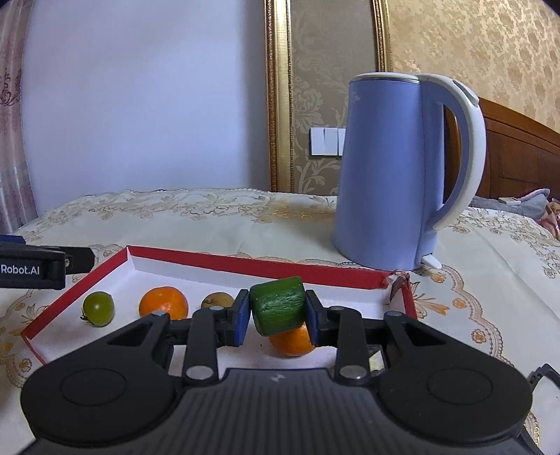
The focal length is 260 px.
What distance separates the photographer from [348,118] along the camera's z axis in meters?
0.299

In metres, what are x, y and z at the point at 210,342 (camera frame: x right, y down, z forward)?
(-0.020, 0.032, 0.071)

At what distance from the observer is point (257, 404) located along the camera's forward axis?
46 millimetres

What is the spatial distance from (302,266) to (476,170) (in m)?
0.202

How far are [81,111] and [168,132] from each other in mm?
459

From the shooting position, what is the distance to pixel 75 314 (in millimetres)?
211

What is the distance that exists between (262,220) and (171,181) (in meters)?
0.632

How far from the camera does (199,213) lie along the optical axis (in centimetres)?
48.6

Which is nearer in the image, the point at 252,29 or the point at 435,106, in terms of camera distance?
the point at 435,106

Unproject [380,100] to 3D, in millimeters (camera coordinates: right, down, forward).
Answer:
(112, -144, 241)

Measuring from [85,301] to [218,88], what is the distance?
2.715 feet

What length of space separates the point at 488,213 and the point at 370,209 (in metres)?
0.428

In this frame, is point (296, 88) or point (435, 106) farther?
point (296, 88)

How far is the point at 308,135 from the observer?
78.8cm

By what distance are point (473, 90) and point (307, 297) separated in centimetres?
117.9

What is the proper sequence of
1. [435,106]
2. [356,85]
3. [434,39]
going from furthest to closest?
[434,39] → [356,85] → [435,106]

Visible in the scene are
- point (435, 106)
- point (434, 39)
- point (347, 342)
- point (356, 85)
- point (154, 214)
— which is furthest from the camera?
point (434, 39)

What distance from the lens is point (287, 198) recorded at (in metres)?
0.561

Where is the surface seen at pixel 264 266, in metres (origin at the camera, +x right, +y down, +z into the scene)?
(-0.013, 0.033, 0.261)

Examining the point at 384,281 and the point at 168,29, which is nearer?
the point at 384,281

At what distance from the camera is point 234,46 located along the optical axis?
2.408 ft

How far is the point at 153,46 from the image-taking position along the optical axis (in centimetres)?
71.1

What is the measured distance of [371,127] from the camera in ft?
0.851
